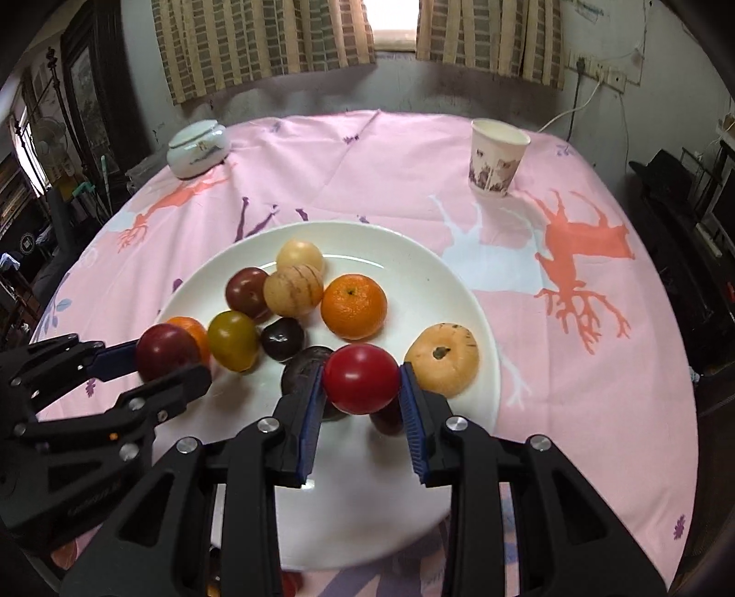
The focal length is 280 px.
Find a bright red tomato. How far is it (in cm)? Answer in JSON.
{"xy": [361, 380], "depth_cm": 10.5}
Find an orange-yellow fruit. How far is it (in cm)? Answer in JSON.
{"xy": [353, 303], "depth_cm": 18.0}
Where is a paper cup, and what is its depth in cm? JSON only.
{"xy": [499, 143], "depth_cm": 24.1}
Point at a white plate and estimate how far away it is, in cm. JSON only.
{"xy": [363, 504], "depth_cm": 13.2}
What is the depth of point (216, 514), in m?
0.117
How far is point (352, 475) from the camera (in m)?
0.145
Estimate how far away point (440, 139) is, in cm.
40.0
